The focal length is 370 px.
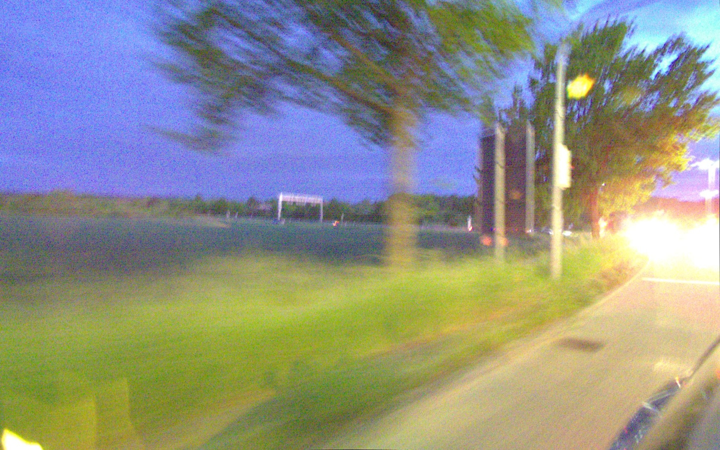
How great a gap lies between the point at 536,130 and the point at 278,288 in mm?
14720

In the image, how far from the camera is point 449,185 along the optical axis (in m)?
5.94

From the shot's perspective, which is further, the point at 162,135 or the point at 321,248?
the point at 321,248

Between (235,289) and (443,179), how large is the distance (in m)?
11.0

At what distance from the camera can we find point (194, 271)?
18.9 m

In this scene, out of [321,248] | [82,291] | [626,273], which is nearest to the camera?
[626,273]

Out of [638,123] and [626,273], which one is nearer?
[626,273]

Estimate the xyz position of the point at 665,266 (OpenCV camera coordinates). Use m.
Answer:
(11.72, 1.64, 14.07)

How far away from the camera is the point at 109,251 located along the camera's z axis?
96.5 feet

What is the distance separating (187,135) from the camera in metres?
6.82

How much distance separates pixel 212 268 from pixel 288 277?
16.3 ft

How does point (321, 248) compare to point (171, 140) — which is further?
point (321, 248)

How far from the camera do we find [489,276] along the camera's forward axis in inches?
240

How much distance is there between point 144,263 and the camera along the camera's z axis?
73.7 feet

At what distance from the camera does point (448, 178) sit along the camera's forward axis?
19.7ft

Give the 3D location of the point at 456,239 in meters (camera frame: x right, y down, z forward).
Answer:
(14.03, 2.53, 51.80)

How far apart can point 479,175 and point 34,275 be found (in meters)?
19.5

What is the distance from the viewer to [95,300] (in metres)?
12.0

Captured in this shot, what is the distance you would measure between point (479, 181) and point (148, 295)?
11.7m

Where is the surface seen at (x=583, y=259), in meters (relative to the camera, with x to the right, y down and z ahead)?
(5.59, 0.91, 9.10)

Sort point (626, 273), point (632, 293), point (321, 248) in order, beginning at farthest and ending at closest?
point (321, 248) → point (626, 273) → point (632, 293)

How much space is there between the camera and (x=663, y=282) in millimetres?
9912

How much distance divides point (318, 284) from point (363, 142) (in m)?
7.56
